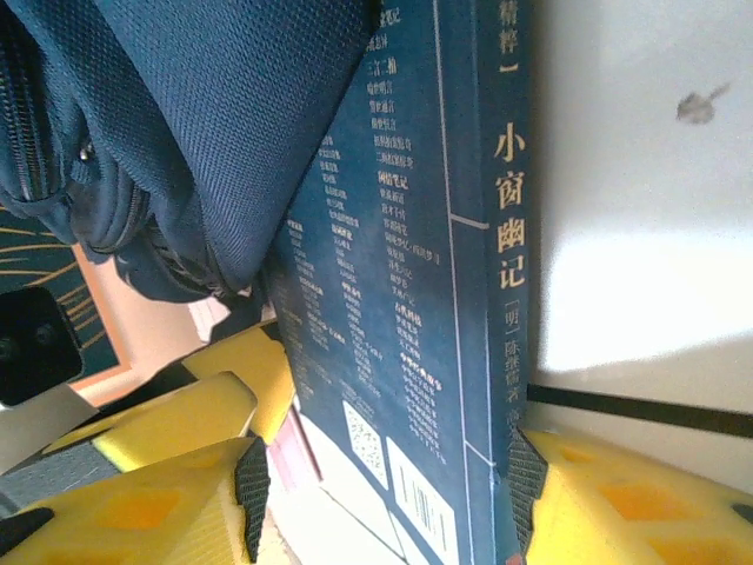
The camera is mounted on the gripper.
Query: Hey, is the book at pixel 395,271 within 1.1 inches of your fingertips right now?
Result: No.
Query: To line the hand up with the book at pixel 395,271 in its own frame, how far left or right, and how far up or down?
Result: 0.1 inches to the right, then 1.3 inches up.
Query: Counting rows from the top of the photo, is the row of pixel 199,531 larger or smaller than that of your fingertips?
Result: Larger.
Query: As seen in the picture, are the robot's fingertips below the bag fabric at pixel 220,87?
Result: Yes.
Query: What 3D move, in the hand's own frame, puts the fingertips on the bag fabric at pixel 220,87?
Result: 1.2 inches to the left, then 2.7 inches up, then 0.9 inches forward.
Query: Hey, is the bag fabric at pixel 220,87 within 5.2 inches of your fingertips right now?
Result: Yes.
